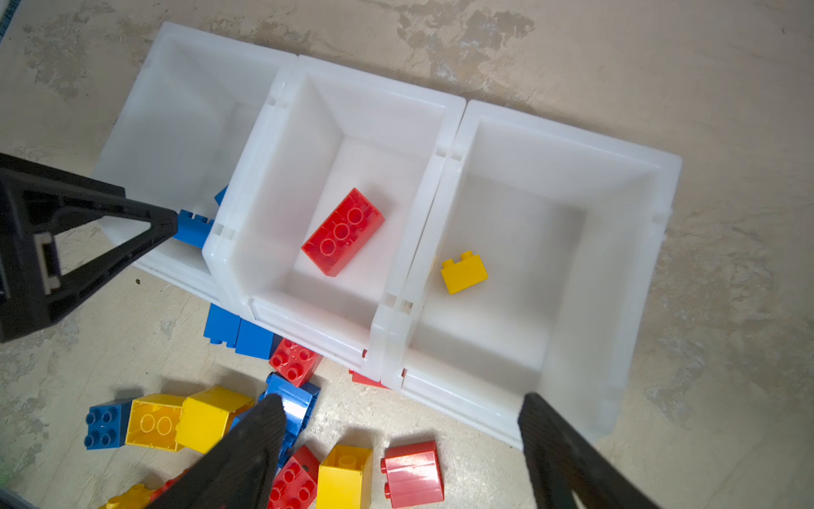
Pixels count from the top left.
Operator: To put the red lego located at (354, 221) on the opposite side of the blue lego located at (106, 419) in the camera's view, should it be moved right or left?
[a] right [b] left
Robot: b
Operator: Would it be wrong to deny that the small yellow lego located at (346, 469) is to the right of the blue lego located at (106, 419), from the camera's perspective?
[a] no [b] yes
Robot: b
